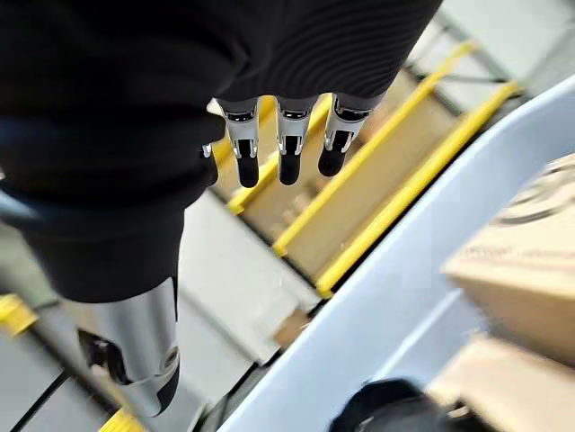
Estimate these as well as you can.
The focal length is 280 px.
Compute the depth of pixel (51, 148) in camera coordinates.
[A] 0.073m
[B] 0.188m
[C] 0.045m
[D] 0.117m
[C] 0.045m

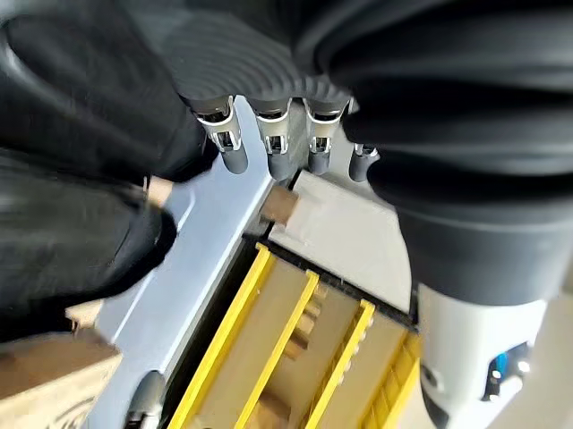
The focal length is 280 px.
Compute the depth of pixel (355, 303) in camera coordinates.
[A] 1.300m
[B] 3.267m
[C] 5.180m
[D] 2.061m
[A] 1.300m

